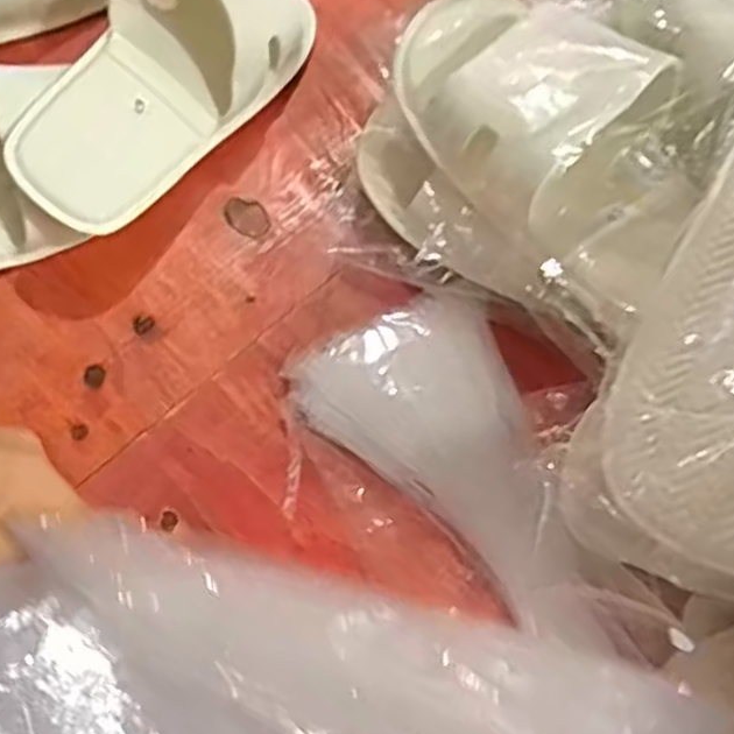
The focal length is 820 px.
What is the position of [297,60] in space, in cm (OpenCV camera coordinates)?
(-5.2, -21.3, 60.4)

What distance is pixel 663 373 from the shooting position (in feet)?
1.398

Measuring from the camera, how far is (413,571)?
18.70 inches

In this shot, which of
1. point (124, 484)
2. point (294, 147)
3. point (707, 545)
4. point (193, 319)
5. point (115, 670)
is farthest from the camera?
point (294, 147)

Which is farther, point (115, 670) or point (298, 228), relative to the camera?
point (298, 228)

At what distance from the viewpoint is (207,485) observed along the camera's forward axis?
487mm

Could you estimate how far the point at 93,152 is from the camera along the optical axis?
1.699 ft

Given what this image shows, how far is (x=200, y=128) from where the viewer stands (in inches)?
21.76

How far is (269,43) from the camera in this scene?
22.38 inches

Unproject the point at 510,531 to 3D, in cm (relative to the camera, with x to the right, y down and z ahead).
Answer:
(8.1, 9.6, 47.8)

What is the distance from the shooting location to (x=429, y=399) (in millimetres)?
501

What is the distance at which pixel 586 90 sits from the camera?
1.614ft

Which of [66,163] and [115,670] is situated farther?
[66,163]

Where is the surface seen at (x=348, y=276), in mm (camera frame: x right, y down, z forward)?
(-14, -57, 549)

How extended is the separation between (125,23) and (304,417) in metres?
0.285

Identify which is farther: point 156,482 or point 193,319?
point 193,319

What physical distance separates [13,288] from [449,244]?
0.923 feet

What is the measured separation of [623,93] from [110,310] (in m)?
0.325

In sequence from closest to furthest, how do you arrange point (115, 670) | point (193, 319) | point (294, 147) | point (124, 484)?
point (115, 670) < point (124, 484) < point (193, 319) < point (294, 147)

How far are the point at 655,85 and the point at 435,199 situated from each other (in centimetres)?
12.8

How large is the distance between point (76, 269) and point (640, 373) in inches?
13.77

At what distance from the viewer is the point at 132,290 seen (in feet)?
1.756

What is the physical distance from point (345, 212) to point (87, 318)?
0.603ft
